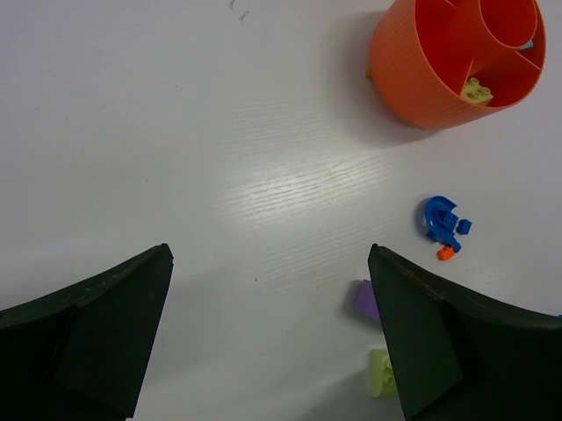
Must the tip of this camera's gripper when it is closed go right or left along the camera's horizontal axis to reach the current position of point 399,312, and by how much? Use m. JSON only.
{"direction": "right", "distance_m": 0.045}

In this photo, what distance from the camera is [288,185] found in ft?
1.123

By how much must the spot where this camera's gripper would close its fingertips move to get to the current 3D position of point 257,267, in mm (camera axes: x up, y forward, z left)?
(-35, 179, 19)

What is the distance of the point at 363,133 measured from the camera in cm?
36.9

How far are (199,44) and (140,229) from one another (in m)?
0.183

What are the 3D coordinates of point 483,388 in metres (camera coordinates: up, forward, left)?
(-0.035, 0.067, -0.039)

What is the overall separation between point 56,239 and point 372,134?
31.7 cm

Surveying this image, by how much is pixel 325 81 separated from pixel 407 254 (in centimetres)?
20.7

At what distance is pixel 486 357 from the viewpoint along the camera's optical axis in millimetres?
65

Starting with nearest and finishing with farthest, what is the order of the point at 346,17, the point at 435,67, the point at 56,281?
1. the point at 56,281
2. the point at 435,67
3. the point at 346,17

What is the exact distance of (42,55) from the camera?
0.288 metres

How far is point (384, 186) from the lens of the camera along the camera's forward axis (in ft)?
1.223

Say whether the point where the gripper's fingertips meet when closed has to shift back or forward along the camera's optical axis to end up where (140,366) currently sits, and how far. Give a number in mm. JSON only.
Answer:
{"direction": "back", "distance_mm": 31}

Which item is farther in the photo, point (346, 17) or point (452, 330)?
point (346, 17)

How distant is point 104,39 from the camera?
0.303 m

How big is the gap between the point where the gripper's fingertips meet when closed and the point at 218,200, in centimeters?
18.3

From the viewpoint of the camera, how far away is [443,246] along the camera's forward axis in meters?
0.390

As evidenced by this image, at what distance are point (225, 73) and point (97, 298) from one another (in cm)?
28.7

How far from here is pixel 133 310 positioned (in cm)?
11.3

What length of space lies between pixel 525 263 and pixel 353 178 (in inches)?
10.02

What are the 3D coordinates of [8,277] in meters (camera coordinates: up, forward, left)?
(-0.053, 0.271, 0.219)

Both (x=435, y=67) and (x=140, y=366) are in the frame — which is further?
(x=435, y=67)

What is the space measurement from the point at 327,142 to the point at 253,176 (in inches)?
3.45

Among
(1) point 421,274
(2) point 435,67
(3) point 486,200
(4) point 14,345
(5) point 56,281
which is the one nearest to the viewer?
(4) point 14,345

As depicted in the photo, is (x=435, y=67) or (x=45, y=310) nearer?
(x=45, y=310)

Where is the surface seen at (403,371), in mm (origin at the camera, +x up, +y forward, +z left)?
(-52, 110, -38)

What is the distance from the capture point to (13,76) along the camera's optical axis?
28.1cm
